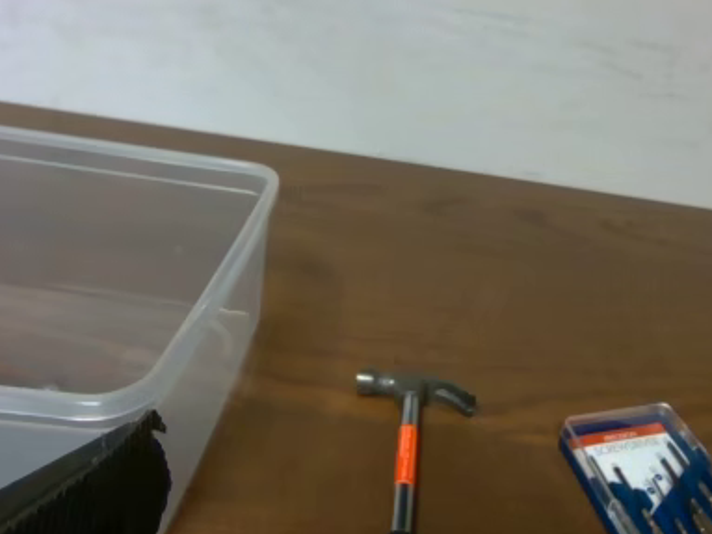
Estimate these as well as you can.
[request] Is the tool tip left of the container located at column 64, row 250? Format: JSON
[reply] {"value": false}
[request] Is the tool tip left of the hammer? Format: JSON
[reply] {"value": false}
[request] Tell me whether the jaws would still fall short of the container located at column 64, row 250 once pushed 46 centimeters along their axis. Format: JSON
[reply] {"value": false}
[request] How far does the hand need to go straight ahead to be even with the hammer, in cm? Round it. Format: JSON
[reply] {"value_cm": 20}
